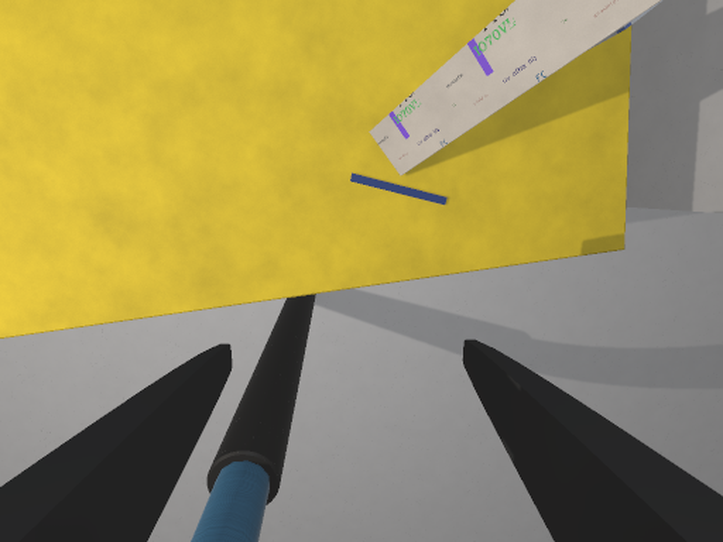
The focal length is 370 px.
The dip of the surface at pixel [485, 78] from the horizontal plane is 47 deg.
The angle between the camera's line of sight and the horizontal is 77 deg.
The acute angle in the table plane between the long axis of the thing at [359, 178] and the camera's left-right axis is 14 deg.
